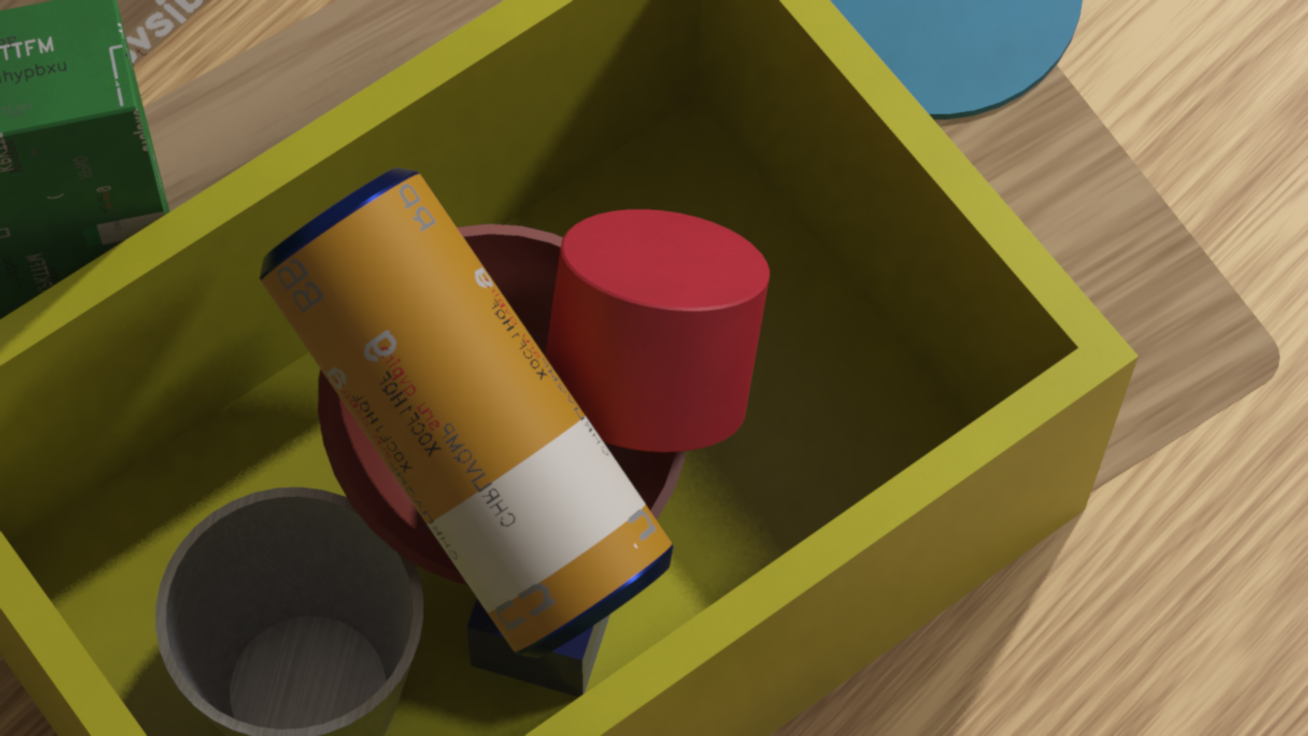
Point 939,389 lies at roughly 112 centimeters from the camera.
The can at 466,412 sits 95 centimeters from the camera.
The camera sees the cylinder at 657,327 at a depth of 97 centimeters.
The depth gap between point 104,335 and the farther point 319,4 is 16 centimeters.
Between point 986,208 and point 1045,80, the one lying at greater depth is point 1045,80.
The cup at 290,617 is at a depth of 108 centimeters.
